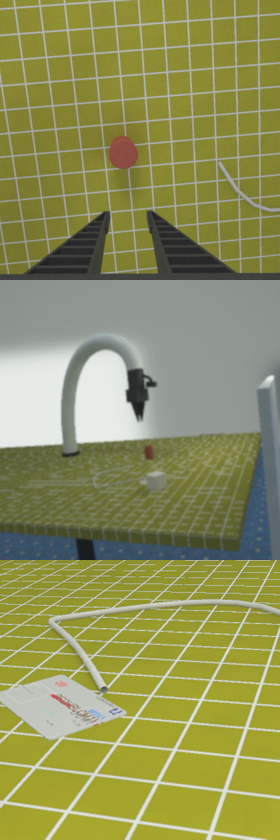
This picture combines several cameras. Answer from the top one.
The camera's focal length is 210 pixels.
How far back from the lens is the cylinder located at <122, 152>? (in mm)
Approx. 246 mm.
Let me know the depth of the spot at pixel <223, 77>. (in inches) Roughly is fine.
Approx. 12 in.
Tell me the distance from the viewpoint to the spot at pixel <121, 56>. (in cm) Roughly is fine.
Approx. 29 cm.
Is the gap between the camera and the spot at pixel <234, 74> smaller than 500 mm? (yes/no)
Yes.
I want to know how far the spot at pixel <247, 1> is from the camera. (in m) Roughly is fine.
Approx. 0.30 m.
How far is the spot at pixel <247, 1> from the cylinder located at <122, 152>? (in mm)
Approx. 271 mm.
